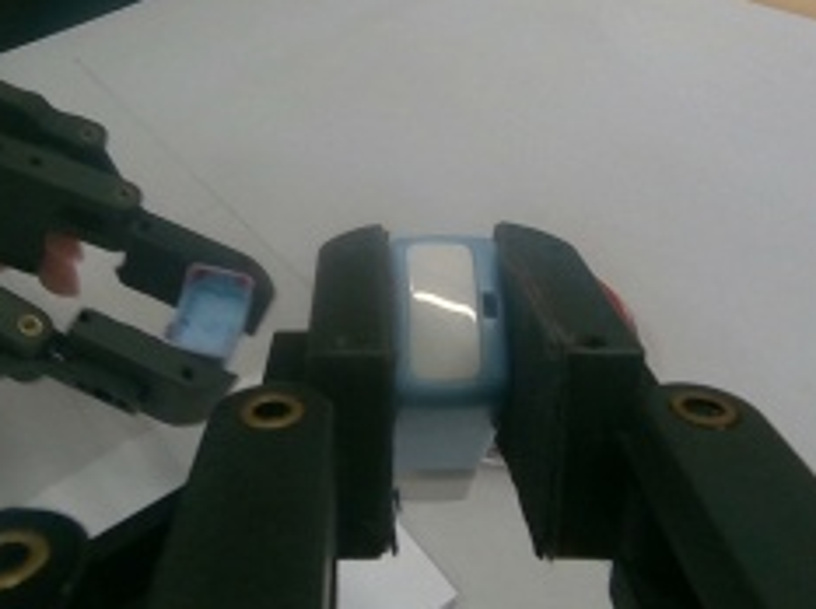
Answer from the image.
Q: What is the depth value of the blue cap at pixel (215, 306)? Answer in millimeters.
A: 191 millimeters
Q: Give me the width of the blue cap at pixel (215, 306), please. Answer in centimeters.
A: 1.7 centimeters
